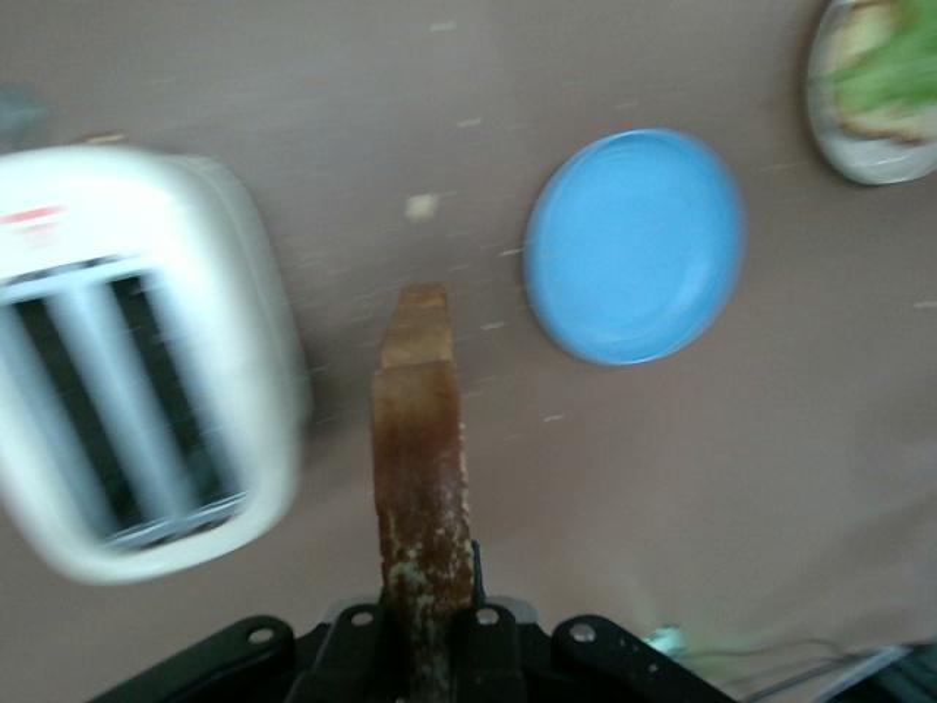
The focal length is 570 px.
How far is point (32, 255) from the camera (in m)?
0.249
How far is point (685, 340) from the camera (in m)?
0.549
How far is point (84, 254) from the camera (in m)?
0.255
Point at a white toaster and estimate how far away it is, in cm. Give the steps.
Position in the image: (157, 402)
Opposite edges: (155, 154), (155, 574)
Span in the image = 574 − 154 = 420 px
True span ≈ 21.7 cm
Depth = focal length × true span ÷ span in the image = 570 × 21.7 ÷ 420 = 29.4 cm
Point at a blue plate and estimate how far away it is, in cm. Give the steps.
Position in the image: (636, 237)
Opposite edges: (633, 132), (633, 362)
Span in the image = 362 − 132 = 230 px
True span ≈ 19.7 cm
Depth = focal length × true span ÷ span in the image = 570 × 19.7 ÷ 230 = 48.8 cm
